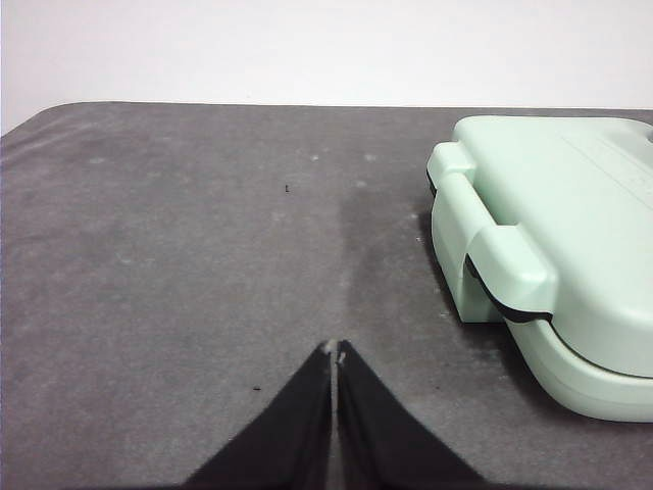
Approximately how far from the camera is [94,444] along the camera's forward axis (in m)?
0.23

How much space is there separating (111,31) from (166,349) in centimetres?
53.6

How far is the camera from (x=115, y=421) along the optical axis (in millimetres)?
238

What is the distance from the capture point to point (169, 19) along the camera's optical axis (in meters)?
0.62

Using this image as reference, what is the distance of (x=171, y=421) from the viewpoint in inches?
9.38

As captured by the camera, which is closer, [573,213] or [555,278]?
[555,278]

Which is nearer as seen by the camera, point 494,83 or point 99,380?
point 99,380

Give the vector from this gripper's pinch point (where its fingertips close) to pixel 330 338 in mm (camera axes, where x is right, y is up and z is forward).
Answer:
(-4, -28, 166)

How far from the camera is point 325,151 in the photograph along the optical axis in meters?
0.54

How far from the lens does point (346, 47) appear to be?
25.69 inches

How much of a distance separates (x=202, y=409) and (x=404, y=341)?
12.4cm

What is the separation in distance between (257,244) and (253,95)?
1.259ft

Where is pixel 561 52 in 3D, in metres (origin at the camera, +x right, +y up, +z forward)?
(0.327, 0.277, 0.669)

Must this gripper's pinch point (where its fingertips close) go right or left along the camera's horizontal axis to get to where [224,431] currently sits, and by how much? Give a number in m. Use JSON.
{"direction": "left", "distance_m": 0.056}

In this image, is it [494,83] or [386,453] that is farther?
[494,83]

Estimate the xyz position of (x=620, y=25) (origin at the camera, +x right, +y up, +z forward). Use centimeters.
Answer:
(40.2, 31.0, 65.0)

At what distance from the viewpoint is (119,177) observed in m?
0.47

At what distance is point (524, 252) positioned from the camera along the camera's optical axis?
0.761 feet

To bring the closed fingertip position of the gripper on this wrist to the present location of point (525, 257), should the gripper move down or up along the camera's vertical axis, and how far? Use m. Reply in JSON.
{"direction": "up", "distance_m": 0.024}

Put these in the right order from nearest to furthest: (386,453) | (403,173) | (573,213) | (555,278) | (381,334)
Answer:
(386,453) → (555,278) → (573,213) → (381,334) → (403,173)

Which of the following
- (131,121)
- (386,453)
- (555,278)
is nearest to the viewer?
(386,453)

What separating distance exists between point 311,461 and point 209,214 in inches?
13.70

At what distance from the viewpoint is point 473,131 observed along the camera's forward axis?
1.165 ft

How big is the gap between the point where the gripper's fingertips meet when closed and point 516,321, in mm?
139

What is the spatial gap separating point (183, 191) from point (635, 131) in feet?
1.28

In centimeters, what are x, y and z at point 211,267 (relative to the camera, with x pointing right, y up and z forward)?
(-9.2, -1.7, 34.8)

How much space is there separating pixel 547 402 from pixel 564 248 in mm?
89
